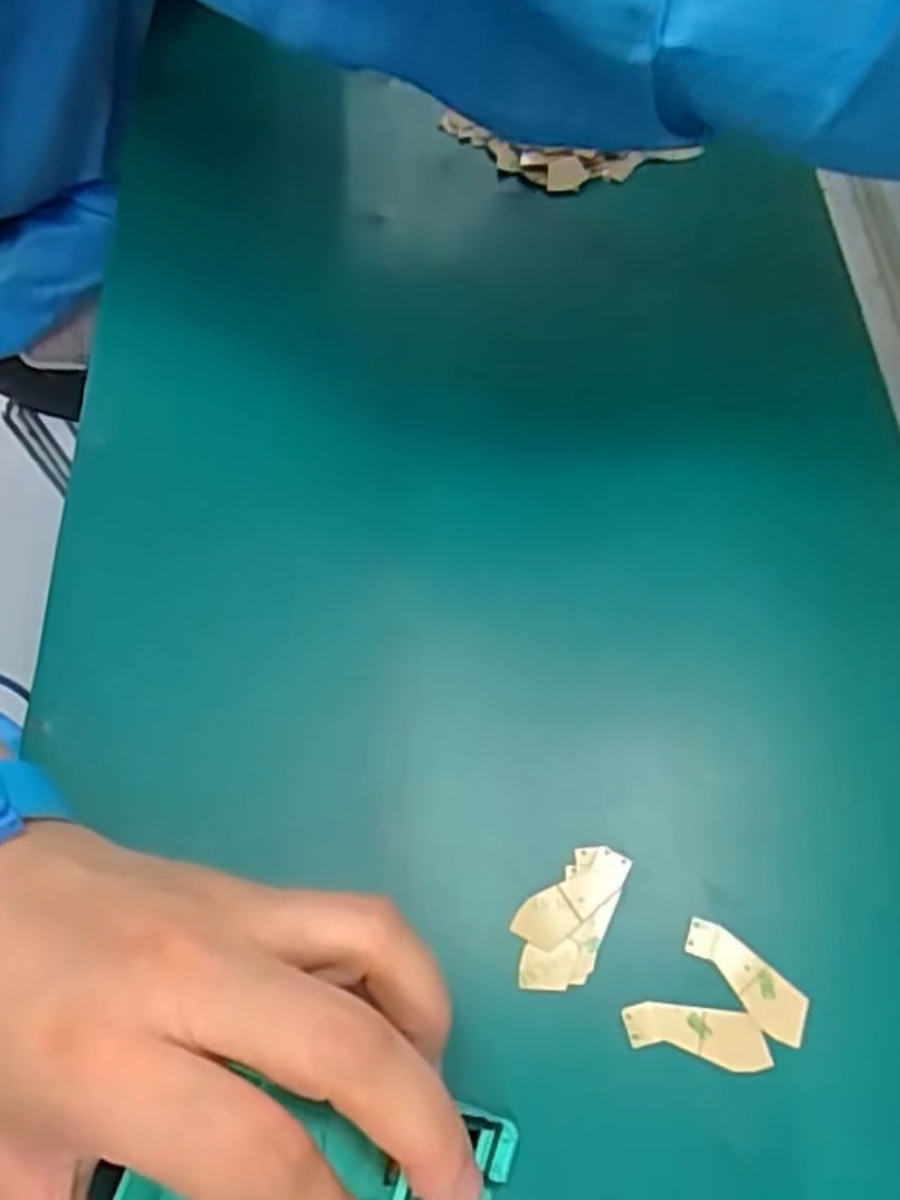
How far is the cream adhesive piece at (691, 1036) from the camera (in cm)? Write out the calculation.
Edges: (624, 1029), (769, 1047)
Actual size ≈ 3.9 cm
Apparent size = sqrt((769 - 624)^2 + (1047 - 1029)^2) = 146 px
Focal length ≈ 890 px
Distance from the camera = focal length * actual size / apparent size = 890 * 3.9 / 146 = 23.8 cm
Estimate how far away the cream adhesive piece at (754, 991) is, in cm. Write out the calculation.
Edges: (688, 929), (804, 1032)
Actual size ≈ 4.2 cm
Apparent size = sqrt((804 - 688)^2 + (1032 - 929)^2) = 155 px
Distance from the camera = focal length * actual size / apparent size = 890 * 4.2 / 155 = 24.1 cm
